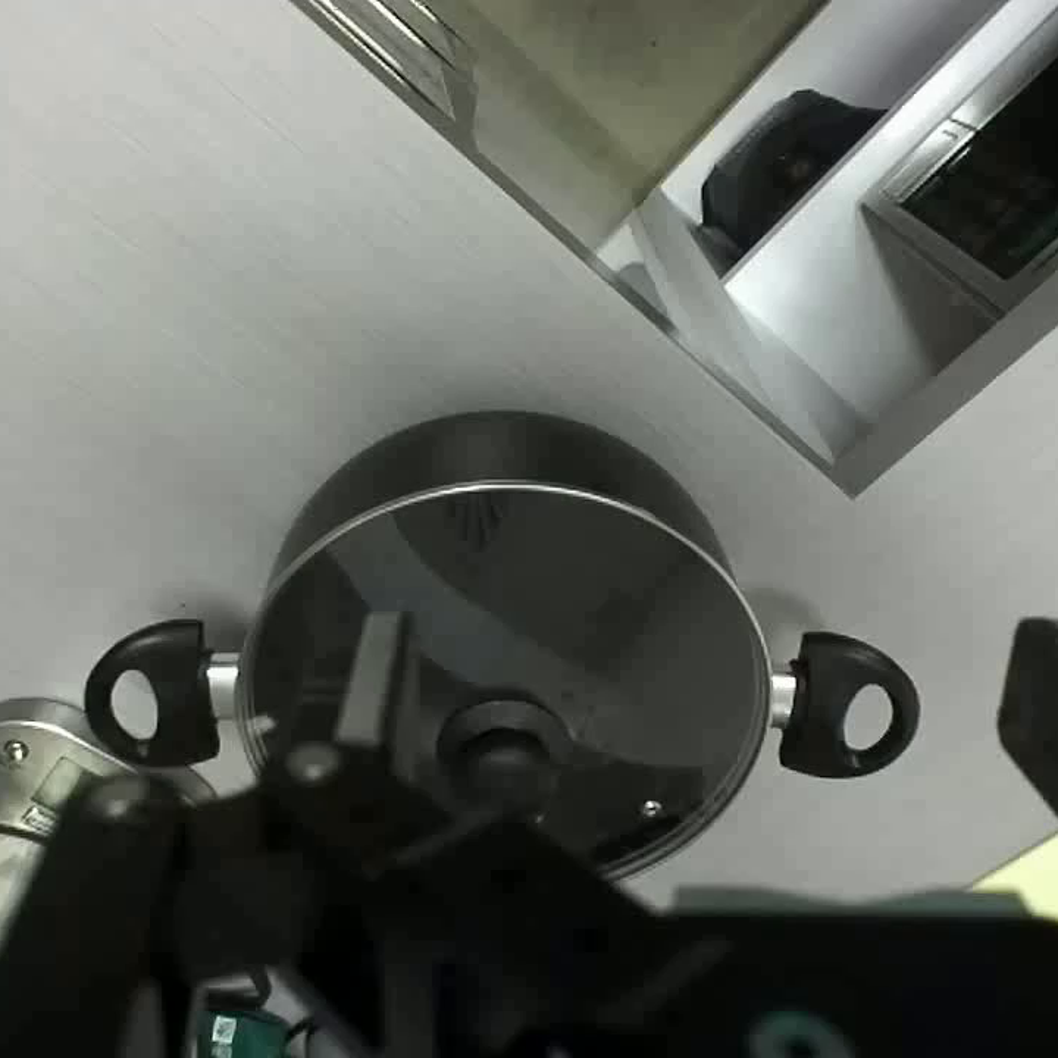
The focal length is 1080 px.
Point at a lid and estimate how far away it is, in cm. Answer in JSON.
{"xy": [584, 710], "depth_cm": 51.3}
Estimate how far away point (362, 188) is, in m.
0.486
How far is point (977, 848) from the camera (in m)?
0.703
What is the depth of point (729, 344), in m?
0.784
